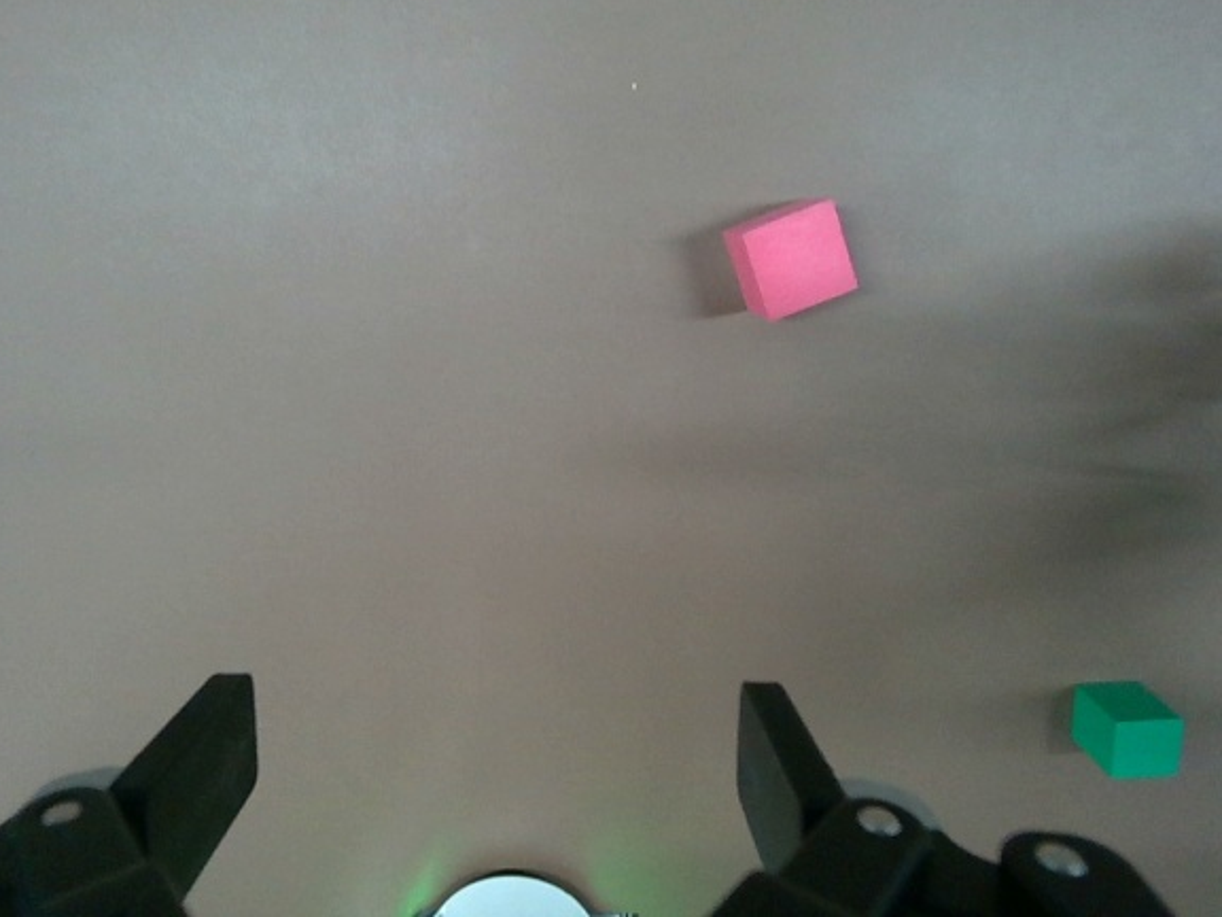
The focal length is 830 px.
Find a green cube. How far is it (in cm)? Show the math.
Pixel: (1125, 727)
Edge pixels: (1127, 682), (1127, 777)
Apparent size = 777 − 682 = 95 px
Physical size ≈ 7.1 cm
Depth = focal length × physical size / apparent size = 830 × 7.1 / 95 = 62.0 cm
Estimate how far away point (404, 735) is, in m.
0.668
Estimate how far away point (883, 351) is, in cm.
58.6
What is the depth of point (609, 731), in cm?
66.5
